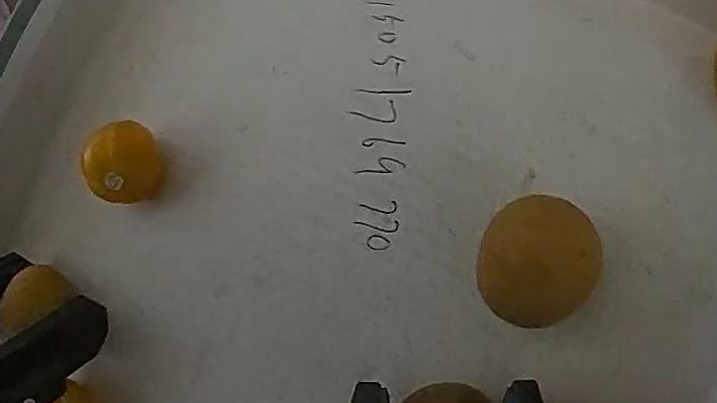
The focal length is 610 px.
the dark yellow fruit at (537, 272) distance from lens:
11.0 centimeters
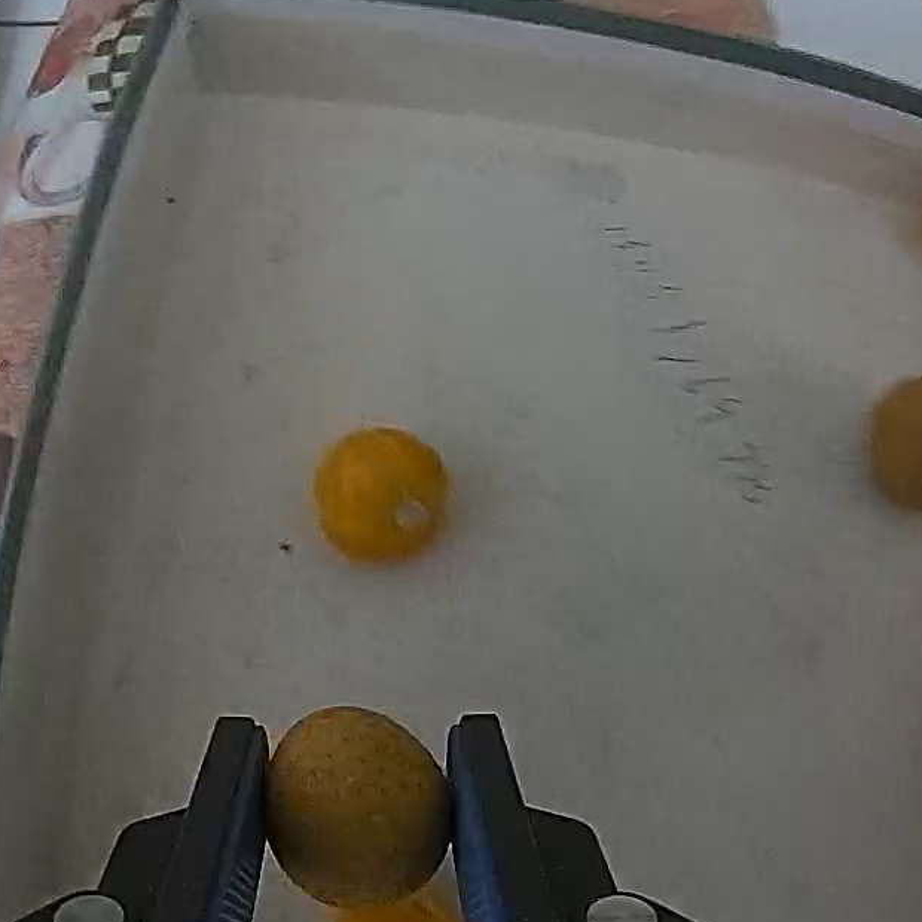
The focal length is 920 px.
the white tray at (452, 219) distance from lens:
17.9 centimeters
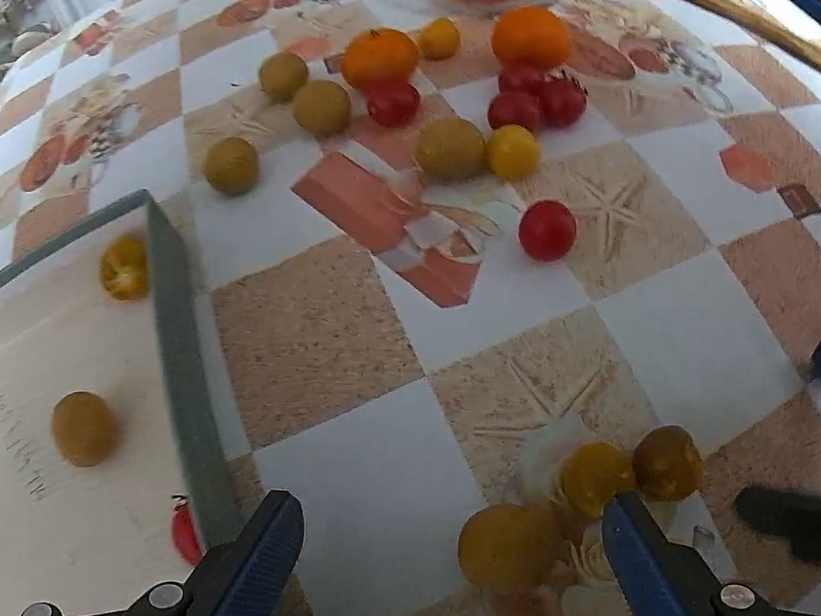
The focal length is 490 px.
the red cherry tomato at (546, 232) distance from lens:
16.0 centimeters
